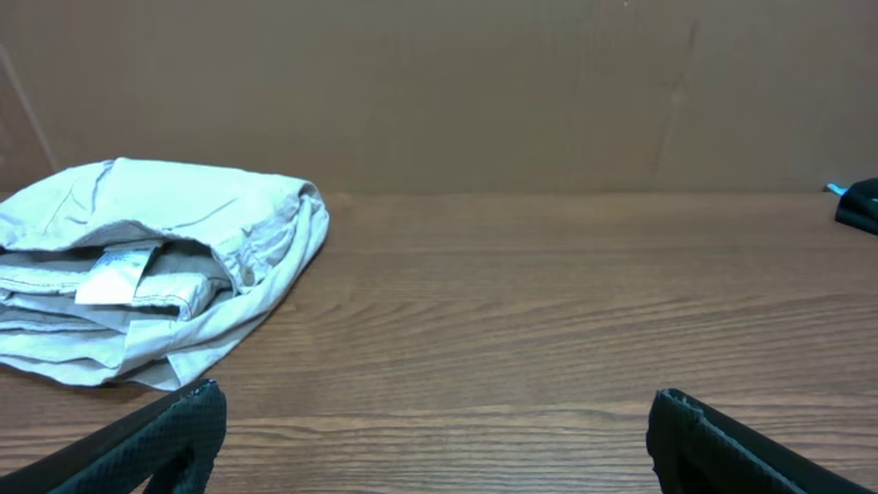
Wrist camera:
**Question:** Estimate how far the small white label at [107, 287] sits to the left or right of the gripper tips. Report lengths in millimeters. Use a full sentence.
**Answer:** To line the gripper up with the small white label at [107, 287], it needs to move 251 mm left.

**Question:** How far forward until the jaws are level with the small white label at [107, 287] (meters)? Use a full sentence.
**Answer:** The small white label at [107, 287] lies ahead of the gripper tips, along the gripper axis, by 0.214 m.

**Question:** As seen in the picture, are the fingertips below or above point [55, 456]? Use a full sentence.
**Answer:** The fingertips appear above point [55, 456] in the picture.

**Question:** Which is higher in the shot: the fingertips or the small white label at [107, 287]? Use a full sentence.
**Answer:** The small white label at [107, 287] is higher in the shot.

